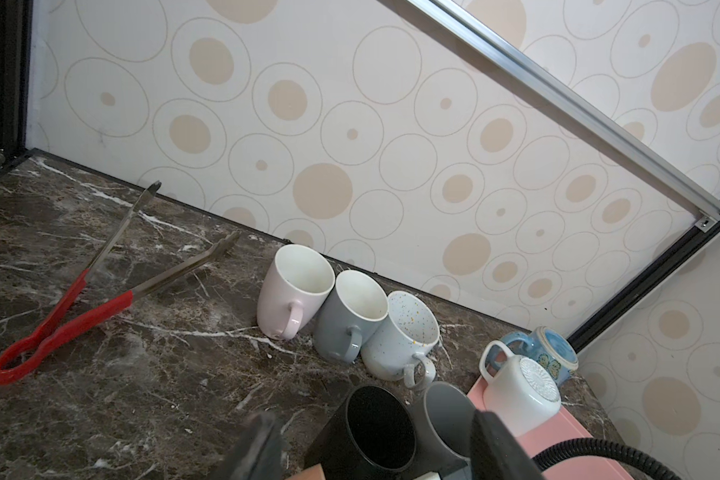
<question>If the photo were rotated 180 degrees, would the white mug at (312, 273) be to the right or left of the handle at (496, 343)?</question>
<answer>right</answer>
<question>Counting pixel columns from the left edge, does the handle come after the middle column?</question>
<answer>yes</answer>
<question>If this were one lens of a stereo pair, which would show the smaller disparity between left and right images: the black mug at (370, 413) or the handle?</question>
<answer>the handle</answer>
